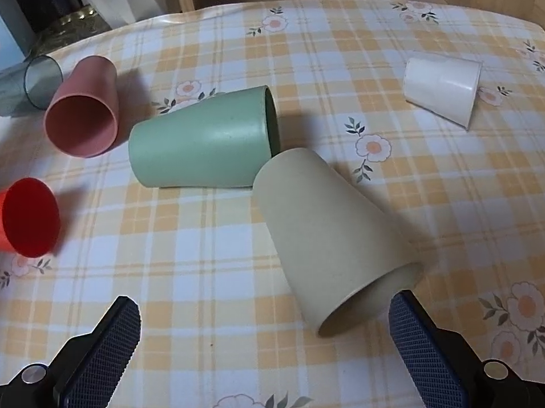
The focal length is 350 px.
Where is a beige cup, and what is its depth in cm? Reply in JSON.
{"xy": [344, 256], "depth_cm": 16.6}
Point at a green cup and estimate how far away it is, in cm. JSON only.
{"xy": [214, 143], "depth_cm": 22.8}
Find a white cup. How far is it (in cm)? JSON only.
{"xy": [439, 84], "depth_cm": 26.0}
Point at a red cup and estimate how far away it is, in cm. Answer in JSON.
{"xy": [17, 220], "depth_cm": 23.8}
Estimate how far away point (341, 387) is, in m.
0.192
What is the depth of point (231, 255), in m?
0.247
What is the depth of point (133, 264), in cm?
25.1
